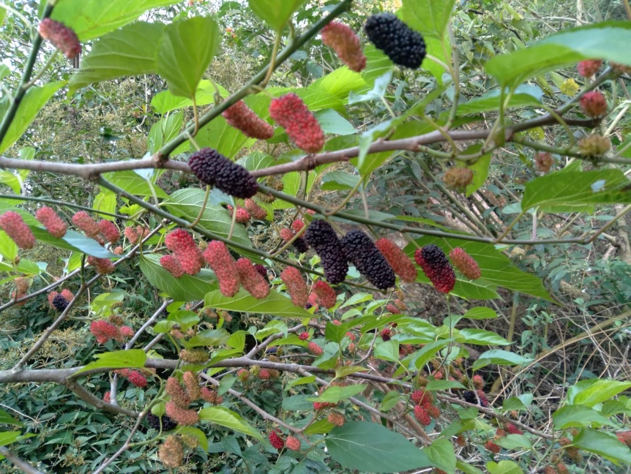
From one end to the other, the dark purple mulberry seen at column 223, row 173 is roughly 2.4 cm.
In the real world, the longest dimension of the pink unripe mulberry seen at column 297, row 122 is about 2.0 cm.
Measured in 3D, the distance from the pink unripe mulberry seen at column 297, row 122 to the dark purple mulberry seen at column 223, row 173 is 3.0 cm.
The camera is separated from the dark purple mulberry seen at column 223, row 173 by 17.2 cm.
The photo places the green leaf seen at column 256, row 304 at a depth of 22.7 cm.
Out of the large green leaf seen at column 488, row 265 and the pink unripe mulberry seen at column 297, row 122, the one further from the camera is the large green leaf.
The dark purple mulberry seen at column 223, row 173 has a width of 1.0 cm.
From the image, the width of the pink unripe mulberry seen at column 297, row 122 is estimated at 0.9 cm.
